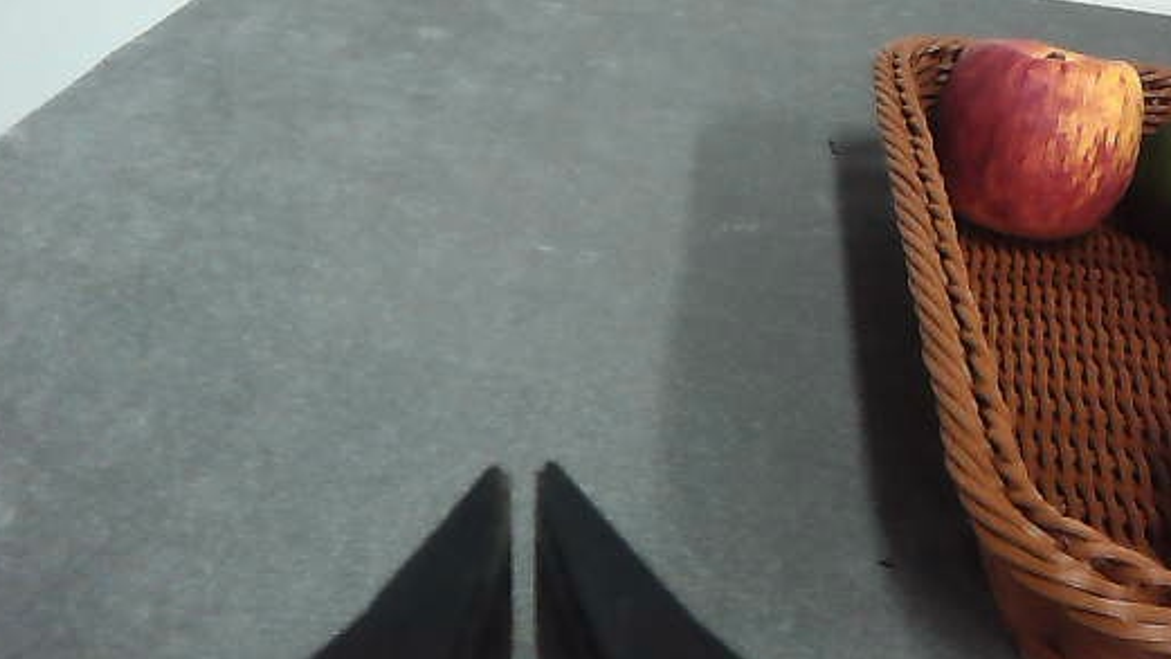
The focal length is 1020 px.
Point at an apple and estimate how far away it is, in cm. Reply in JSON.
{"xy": [1039, 120], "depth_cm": 35.3}
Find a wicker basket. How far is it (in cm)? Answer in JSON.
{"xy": [1075, 372], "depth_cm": 32.4}
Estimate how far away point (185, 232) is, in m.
0.365
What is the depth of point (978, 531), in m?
0.207
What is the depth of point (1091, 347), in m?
0.336
